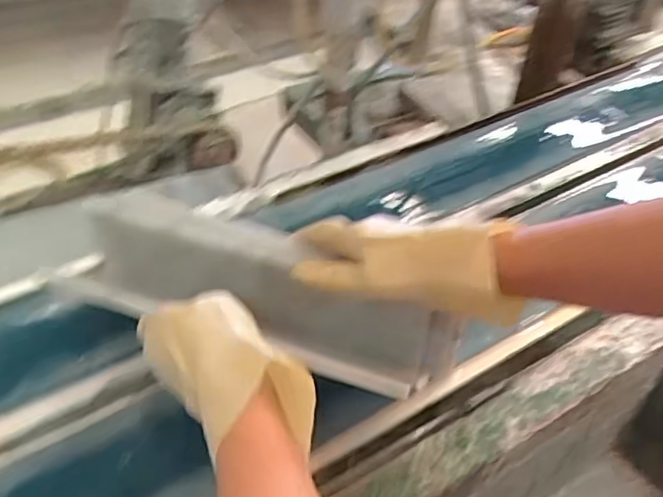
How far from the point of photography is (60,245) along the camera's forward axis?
2.542ft

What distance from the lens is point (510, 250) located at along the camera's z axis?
0.382 meters

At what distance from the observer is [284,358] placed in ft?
1.076

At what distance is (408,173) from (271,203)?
174mm

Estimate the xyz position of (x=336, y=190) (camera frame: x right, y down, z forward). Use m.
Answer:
(0.006, -0.068, 0.709)

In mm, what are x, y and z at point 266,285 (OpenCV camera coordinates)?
(-54, 31, 510)

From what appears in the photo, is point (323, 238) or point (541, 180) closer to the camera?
point (323, 238)

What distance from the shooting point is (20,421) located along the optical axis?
1.606 feet

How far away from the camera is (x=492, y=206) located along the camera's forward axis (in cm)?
70.1

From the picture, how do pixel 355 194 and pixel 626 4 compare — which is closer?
pixel 355 194

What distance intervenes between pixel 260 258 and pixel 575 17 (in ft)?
2.217

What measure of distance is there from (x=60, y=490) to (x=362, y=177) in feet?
1.461

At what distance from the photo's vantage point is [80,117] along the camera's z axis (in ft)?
7.341

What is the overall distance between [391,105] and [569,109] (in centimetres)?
45.1

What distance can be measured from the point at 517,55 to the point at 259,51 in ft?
3.556

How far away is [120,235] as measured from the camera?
52.3 cm

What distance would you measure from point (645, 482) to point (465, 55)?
6.332ft

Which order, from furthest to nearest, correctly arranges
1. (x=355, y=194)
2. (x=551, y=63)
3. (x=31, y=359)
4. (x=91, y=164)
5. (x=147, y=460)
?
1. (x=91, y=164)
2. (x=551, y=63)
3. (x=355, y=194)
4. (x=31, y=359)
5. (x=147, y=460)

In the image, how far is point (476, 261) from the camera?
0.388 metres

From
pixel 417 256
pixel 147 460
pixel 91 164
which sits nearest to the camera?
pixel 417 256

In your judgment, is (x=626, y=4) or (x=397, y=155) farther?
(x=626, y=4)

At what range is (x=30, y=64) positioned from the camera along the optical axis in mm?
2306

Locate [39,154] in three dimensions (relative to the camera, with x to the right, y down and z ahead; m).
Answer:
(-0.668, -0.214, 1.411)
